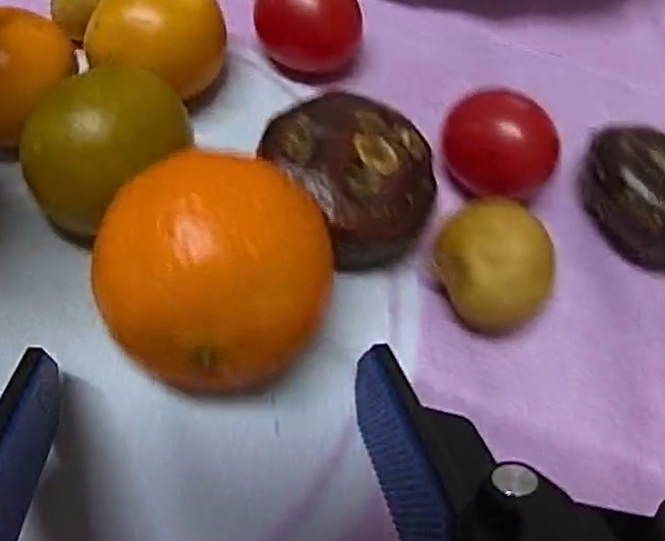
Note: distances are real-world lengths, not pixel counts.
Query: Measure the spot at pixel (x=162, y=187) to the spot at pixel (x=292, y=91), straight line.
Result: As the crow flies, the spot at pixel (x=162, y=187) to the spot at pixel (x=292, y=91) is 3.0 inches.
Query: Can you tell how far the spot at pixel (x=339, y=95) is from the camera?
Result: Looking through the camera, the spot at pixel (x=339, y=95) is about 5.6 inches away.
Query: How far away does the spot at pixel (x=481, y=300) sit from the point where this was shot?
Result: Looking through the camera, the spot at pixel (x=481, y=300) is about 5.1 inches away.
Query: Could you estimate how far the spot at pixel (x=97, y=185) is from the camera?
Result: From the lens, the spot at pixel (x=97, y=185) is about 4.7 inches away.
